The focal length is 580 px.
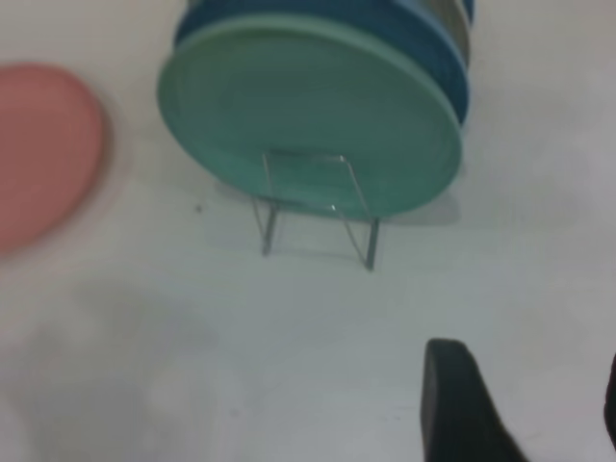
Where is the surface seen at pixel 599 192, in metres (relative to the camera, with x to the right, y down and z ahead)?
(0.223, -0.033, 0.445)

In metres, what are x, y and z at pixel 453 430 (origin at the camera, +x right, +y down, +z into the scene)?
(0.023, 0.030, 0.089)

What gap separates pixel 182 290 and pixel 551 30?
0.38m

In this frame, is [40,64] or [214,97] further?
[40,64]

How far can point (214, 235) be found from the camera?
479mm

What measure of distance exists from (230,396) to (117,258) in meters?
0.15

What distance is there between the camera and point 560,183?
0.45 meters

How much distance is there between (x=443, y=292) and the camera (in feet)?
1.42

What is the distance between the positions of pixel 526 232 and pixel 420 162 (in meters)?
0.12

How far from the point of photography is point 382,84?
32.7 centimetres

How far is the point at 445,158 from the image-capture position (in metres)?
0.37

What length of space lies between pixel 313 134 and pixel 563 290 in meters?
0.21

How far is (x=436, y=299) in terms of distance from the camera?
43.1 cm

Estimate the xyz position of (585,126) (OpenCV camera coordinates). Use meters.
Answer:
(0.224, -0.087, 0.469)

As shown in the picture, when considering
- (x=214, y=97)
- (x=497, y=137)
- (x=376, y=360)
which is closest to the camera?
(x=214, y=97)

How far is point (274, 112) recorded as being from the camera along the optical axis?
0.38m

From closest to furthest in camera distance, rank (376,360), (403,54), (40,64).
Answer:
(403,54), (376,360), (40,64)

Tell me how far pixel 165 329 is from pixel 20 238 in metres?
0.15

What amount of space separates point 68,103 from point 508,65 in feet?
1.29

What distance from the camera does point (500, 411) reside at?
1.297 feet

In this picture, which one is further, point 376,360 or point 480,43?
point 480,43

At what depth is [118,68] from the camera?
56.5 cm

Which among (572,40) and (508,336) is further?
(572,40)
